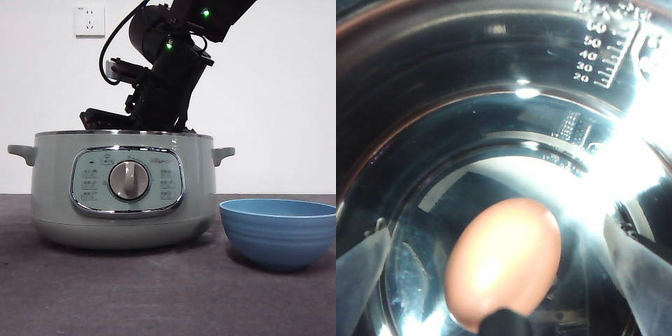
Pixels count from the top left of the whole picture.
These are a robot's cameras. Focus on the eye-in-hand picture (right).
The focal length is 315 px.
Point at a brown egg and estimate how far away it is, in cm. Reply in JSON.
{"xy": [505, 262], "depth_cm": 11.2}
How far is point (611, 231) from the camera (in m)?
0.129
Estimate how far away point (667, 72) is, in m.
0.109
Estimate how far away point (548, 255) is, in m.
0.119
